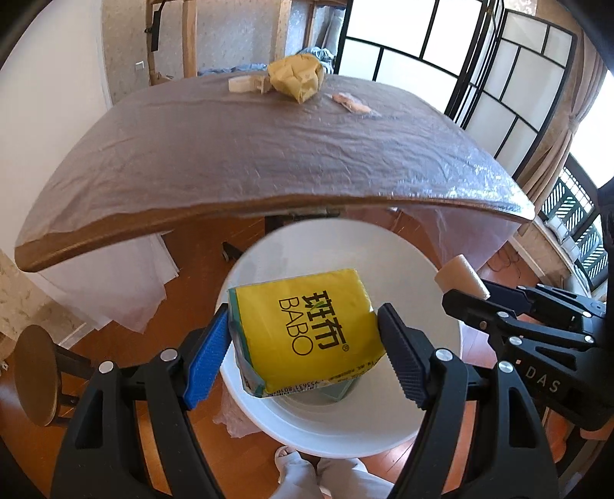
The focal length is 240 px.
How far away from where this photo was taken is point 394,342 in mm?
90

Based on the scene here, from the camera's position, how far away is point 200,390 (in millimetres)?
66

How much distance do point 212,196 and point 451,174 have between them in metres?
0.242

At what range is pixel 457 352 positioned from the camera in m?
0.210

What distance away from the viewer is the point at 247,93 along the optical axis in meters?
0.283

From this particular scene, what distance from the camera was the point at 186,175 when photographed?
0.527ft

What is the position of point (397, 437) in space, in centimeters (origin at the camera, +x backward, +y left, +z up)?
(-16.5, -9.2, -18.4)

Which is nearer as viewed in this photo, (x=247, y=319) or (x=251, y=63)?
(x=247, y=319)

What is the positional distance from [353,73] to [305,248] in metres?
1.302

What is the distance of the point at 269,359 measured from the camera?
0.090 metres

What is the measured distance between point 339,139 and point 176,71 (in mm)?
2617

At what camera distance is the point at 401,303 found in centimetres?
29.8

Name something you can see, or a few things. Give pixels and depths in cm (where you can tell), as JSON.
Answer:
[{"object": "white trash bin", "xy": [383, 253], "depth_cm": 29.4}, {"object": "small clear packet", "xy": [351, 103]}, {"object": "brown table", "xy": [245, 153], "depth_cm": 18.4}, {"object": "white tape roll", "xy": [240, 83], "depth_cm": 27.7}, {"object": "crumpled yellow bag", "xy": [295, 77], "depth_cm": 22.4}, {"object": "yellow BABO tissue pack", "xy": [307, 329], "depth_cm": 10.0}]

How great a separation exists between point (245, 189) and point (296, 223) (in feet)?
0.415

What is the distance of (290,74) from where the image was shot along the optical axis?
229 mm

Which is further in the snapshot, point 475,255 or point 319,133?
point 475,255

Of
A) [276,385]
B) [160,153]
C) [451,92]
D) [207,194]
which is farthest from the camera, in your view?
[451,92]

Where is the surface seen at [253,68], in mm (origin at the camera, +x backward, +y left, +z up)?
(-1793, 512, 1821)
